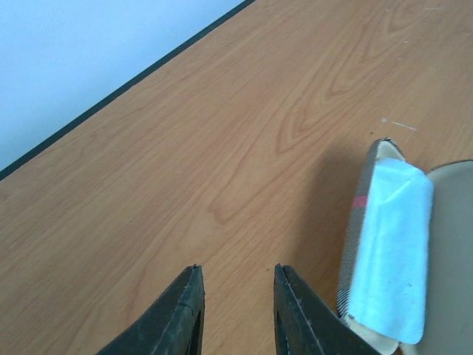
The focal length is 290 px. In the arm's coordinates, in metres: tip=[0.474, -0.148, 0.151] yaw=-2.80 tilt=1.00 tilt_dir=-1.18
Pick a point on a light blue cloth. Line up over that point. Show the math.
Light blue cloth: pixel (386, 302)
Going straight down, the gripper lands at: (252, 326)
Gap right in the image: about 0.095 m
Gap up in the image: about 0.013 m
Image right, in the arm's axes = (cos(yaw), sin(yaw)) = (cos(-2.80), sin(-2.80)) = (-0.942, -0.335)
Image up, in the arm's axes = (-sin(yaw), cos(yaw)) = (0.335, -0.942)
Move = gap right * image right + gap up * image up = 0.095 * (-0.942, -0.335) + 0.013 * (0.335, -0.942) = (-0.085, -0.044) m
Target = tip + move = (0.474, -0.148) + (-0.085, -0.044) = (0.389, -0.192) m
Length of the move = sqrt((-0.085)^2 + (-0.044)^2) = 0.096 m
Lined up already (within 0.02 m)? 0.096 >= 0.02, so no
